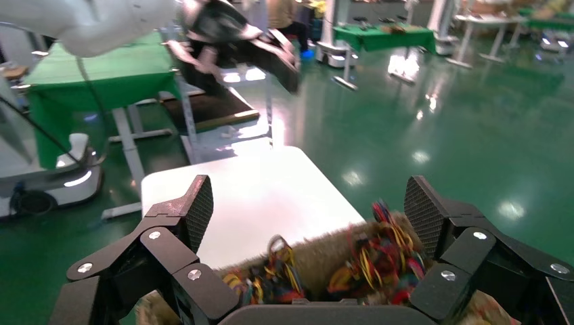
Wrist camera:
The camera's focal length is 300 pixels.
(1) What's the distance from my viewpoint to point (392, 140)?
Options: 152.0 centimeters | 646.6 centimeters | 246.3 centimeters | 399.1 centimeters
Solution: 246.3 centimeters
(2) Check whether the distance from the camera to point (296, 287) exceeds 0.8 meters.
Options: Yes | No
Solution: No
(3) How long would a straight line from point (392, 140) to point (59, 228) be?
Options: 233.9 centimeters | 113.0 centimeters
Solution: 233.9 centimeters
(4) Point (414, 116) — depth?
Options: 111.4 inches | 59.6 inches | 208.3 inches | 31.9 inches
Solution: 111.4 inches
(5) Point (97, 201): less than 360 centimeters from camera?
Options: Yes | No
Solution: Yes
